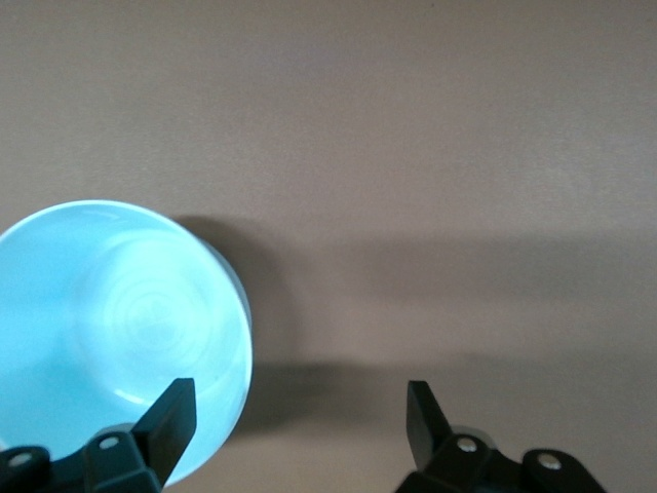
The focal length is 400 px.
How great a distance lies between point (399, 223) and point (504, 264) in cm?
5.4

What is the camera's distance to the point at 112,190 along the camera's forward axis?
19.8cm

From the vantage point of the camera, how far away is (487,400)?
195 millimetres

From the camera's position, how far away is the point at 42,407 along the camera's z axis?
17.3 cm

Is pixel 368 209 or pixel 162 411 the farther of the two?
pixel 368 209

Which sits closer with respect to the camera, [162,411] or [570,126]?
[162,411]

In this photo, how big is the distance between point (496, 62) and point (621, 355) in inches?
6.03

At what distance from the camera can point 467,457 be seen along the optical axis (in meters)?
0.102

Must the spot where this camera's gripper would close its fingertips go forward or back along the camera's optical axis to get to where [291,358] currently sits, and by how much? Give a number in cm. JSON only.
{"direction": "forward", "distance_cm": 3.5}

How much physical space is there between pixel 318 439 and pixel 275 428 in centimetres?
2.3

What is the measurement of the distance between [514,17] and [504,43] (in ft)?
0.040

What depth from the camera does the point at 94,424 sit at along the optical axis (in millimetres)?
184

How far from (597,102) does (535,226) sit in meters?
0.064

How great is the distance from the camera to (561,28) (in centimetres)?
18.2

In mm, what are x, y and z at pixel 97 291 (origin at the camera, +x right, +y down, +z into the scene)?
(-114, 21, 193)

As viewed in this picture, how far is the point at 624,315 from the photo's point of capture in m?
0.189

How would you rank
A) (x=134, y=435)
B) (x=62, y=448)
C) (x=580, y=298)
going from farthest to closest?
(x=580, y=298) → (x=62, y=448) → (x=134, y=435)

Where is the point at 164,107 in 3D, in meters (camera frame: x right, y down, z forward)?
(-0.081, -0.069, 0.193)

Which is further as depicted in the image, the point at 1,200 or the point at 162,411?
the point at 1,200

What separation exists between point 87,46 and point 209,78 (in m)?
0.063

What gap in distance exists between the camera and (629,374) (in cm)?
19.1

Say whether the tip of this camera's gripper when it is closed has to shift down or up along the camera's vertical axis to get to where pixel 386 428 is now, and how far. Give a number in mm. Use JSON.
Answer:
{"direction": "down", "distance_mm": 31}

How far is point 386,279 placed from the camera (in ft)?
0.635

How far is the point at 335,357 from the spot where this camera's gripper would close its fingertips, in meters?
0.037

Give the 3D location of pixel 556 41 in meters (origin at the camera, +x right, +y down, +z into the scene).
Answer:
(0.105, -0.096, 0.182)

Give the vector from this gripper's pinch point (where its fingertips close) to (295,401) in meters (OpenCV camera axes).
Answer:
(-0.007, 0.018, 0.037)

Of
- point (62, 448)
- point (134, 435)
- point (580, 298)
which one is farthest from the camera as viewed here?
point (580, 298)
